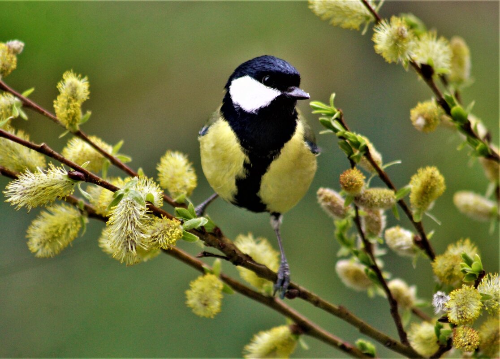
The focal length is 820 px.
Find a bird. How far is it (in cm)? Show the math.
Position in the image: (260, 145)
Opposite edges: (256, 57), (274, 293)
Apparent size = sqrt((274 - 256)^2 + (293 - 57)^2) = 237 px
Physical size ≈ 10.6 cm
Distance from the camera = focal length * physical size / apparent size = 820 * 10.6 / 237 = 36.7 cm
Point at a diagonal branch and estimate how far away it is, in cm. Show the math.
Position in the image: (381, 280)
Opposite edges: (354, 205), (408, 345)
Apparent size = sqrt((408 - 354)^2 + (345 - 205)^2) = 150 px
Physical size ≈ 5.7 cm
Distance from the camera = focal length * physical size / apparent size = 820 * 5.7 / 150 = 31.2 cm
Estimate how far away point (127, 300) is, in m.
0.478
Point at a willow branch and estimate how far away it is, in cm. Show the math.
Position in the image: (401, 202)
Opposite edges: (340, 109), (434, 256)
Apparent size = sqrt((434 - 340)^2 + (256 - 109)^2) = 174 px
Physical size ≈ 6.6 cm
Distance from the camera = focal length * physical size / apparent size = 820 * 6.6 / 174 = 31.1 cm
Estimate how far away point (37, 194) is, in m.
0.269
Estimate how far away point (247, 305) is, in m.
0.467
